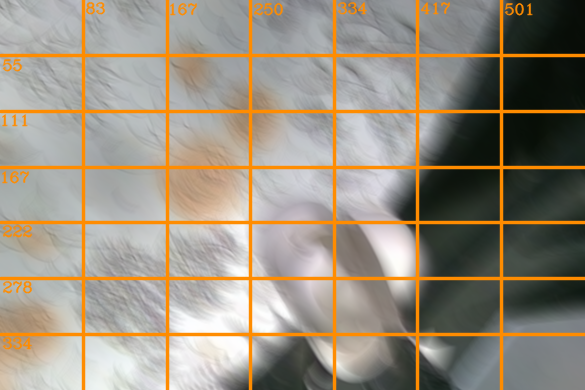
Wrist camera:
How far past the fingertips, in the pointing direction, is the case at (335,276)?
0.7 centimeters
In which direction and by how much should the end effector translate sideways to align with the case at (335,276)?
Left 0.3 centimeters
